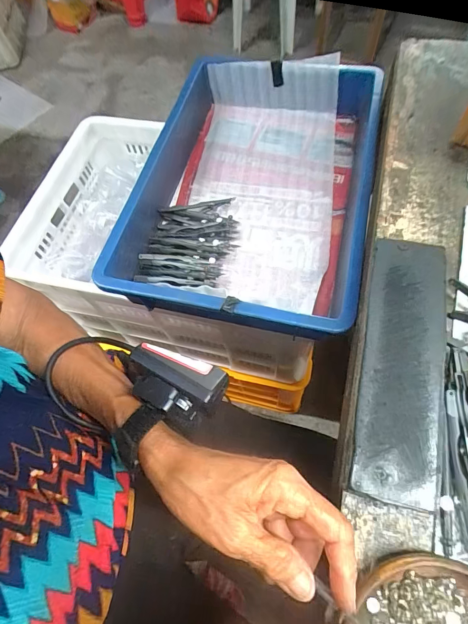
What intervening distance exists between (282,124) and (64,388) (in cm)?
49.6

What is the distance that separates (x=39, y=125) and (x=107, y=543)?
5.134 feet

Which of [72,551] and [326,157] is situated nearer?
[72,551]

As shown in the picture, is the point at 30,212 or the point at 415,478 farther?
the point at 30,212

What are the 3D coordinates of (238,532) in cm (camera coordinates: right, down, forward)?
(0.2, 11.7, 18.0)

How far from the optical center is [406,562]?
0.208 metres

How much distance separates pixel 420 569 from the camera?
206 millimetres

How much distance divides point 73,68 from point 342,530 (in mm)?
1850

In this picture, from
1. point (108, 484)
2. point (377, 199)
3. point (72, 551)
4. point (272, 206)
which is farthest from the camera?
point (272, 206)

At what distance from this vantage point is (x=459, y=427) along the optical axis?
9.52 inches

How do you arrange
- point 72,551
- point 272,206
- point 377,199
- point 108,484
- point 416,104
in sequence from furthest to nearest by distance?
point 272,206 > point 416,104 > point 377,199 > point 108,484 > point 72,551

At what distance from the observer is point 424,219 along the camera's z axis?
329 mm

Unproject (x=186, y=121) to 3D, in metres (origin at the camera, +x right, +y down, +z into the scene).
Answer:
(-0.079, -0.320, 0.572)

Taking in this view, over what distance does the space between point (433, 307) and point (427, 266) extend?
38 mm

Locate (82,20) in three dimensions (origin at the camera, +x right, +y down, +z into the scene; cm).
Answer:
(-66.1, -126.6, 148.3)

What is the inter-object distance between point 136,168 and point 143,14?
113.0 cm

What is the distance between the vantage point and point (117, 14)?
55.96 inches

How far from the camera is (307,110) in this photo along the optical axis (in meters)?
0.555

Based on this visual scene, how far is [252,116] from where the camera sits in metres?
0.551

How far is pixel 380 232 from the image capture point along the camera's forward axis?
0.326 metres

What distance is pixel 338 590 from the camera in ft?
0.597

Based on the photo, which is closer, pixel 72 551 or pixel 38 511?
pixel 38 511

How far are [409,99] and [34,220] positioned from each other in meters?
0.553
